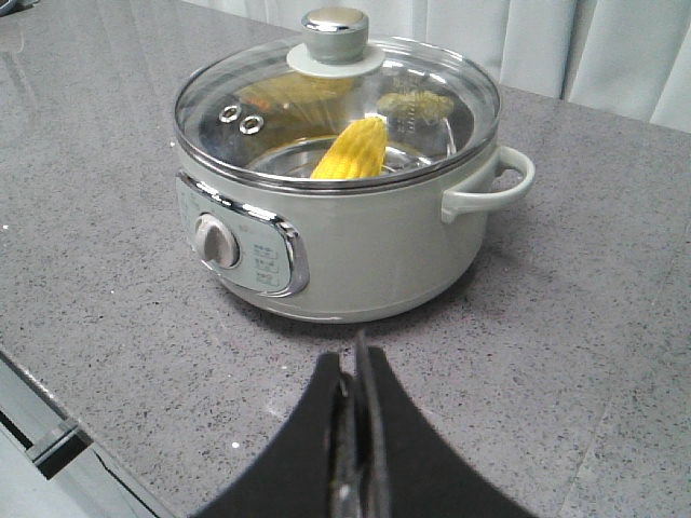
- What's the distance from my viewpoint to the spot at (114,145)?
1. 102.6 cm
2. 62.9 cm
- 2.
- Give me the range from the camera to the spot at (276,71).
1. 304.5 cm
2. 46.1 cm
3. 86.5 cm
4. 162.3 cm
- 2.
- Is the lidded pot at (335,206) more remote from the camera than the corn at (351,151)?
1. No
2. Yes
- 1.
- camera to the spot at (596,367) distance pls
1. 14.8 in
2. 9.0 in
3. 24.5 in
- 1.
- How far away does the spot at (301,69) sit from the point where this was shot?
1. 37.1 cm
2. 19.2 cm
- 1.
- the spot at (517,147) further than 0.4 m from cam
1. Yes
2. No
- 1.
